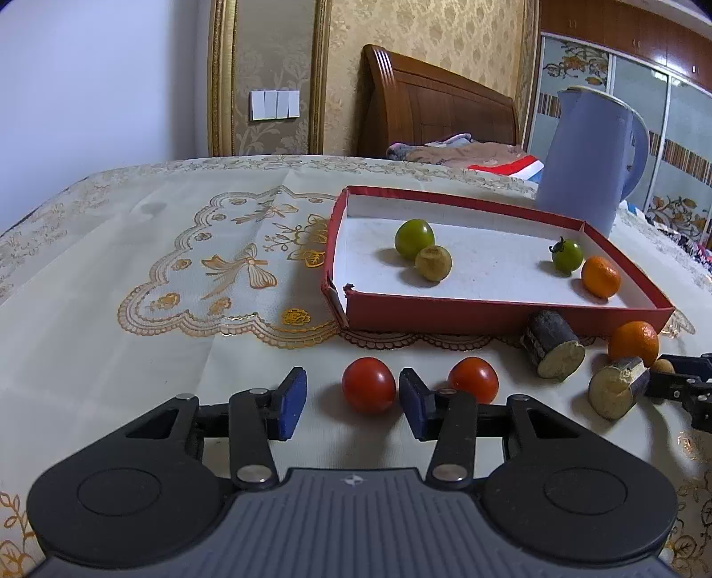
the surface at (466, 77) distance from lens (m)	1.579
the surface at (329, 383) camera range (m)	0.169
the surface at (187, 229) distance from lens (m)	0.310
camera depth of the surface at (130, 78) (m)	0.565
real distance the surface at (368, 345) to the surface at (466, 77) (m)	2.027
